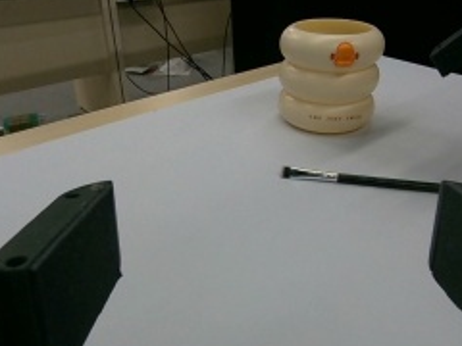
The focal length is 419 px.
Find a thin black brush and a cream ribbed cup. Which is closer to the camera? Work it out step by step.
Thin black brush: pixel (358, 179), depth ≈ 35.4 cm
Cream ribbed cup: pixel (331, 76), depth ≈ 39.7 cm
Comparison: 35.4 < 39.7
Answer: thin black brush
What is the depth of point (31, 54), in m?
1.671
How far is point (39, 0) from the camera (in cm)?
161.0
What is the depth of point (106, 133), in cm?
44.3
